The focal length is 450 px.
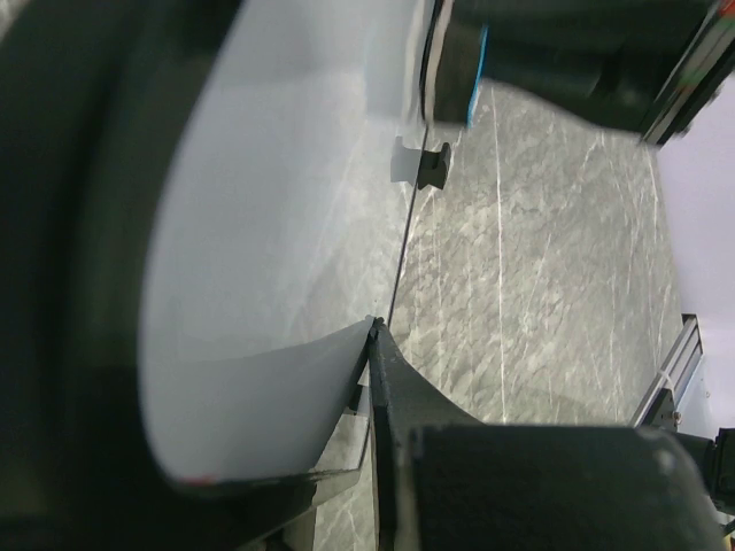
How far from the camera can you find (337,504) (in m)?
0.247

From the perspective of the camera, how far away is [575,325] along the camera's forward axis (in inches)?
17.40

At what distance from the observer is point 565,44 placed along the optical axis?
16.2cm

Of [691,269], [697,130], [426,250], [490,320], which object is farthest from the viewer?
[691,269]

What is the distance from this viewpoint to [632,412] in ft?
1.766

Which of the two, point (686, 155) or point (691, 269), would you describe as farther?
point (691, 269)

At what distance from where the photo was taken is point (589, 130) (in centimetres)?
47.6

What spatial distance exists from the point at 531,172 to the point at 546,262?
81 millimetres

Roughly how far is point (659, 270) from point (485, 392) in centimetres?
43.1

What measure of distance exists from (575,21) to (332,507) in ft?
0.817

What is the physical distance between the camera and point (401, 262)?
278 millimetres

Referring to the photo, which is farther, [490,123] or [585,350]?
[585,350]

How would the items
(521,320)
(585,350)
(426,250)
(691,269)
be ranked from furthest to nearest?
(691,269) > (585,350) > (521,320) > (426,250)

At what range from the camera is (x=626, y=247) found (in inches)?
21.15

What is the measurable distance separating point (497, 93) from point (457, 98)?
22.7 centimetres

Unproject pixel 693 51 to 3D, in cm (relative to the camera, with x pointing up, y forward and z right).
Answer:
(7.5, 14.6, 10.7)

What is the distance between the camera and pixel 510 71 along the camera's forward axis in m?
0.179

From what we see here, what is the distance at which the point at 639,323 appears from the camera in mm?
560

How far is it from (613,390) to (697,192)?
35.4 cm

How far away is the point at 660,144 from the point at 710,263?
62.6 centimetres

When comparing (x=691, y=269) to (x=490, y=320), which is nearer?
(x=490, y=320)

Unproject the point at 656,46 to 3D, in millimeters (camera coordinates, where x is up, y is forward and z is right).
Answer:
(78, 149, 97)

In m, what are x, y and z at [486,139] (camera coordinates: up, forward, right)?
(0.108, 0.349, 0.094)
